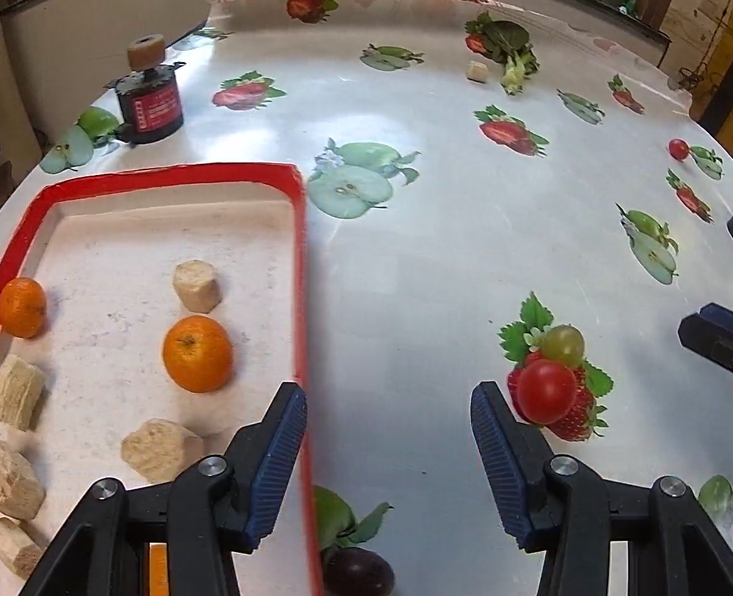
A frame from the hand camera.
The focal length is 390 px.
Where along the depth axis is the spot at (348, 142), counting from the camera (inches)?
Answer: 11.8
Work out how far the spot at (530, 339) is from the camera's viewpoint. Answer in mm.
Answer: 212
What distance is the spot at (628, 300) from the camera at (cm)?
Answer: 23.8
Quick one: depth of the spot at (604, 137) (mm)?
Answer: 380
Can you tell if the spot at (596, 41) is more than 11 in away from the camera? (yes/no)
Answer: Yes.
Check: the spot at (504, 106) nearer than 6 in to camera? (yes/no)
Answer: No.
